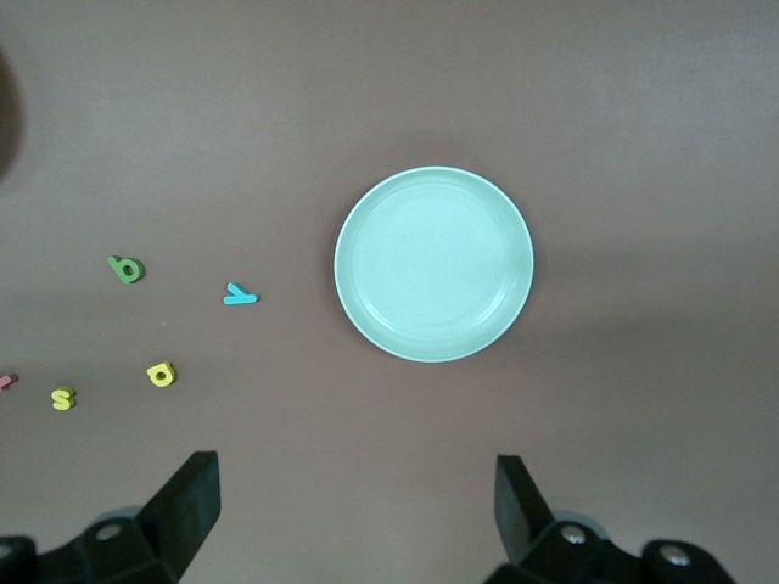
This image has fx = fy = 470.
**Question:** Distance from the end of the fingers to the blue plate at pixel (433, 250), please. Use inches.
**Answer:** 13.5 in

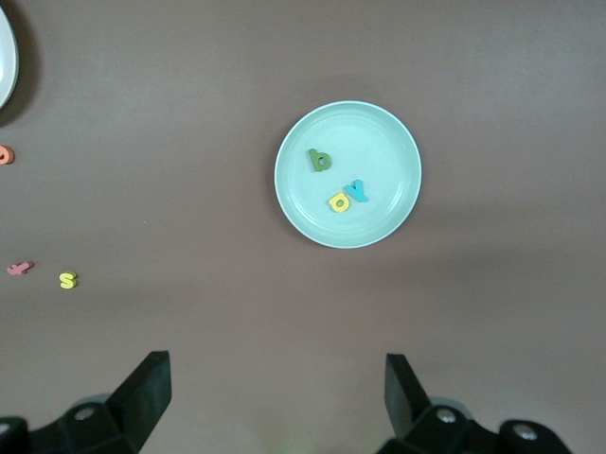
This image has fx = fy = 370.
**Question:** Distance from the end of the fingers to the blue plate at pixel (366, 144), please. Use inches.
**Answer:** 15.5 in

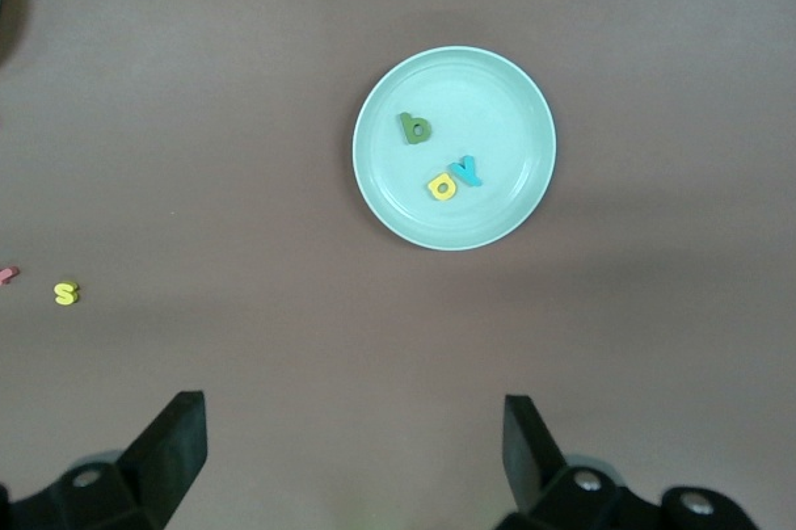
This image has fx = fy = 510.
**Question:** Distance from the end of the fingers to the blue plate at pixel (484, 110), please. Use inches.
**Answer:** 15.5 in

